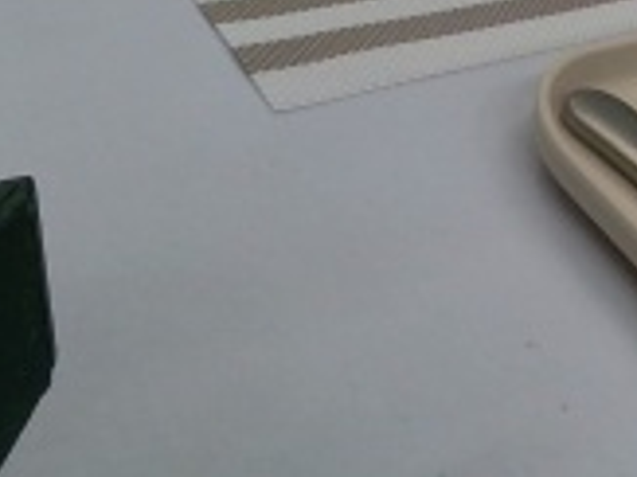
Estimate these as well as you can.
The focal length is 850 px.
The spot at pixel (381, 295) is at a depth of 0.175 meters.
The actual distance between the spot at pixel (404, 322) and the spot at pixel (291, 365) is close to 0.025 meters.
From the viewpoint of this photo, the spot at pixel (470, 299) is 0.176 meters away.
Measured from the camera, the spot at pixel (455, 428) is 0.156 meters away.
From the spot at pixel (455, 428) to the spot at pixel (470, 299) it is 0.031 meters.
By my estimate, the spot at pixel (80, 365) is 0.157 meters from the camera.
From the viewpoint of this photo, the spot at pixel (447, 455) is 0.153 meters away.
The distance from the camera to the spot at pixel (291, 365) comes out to 0.162 meters.
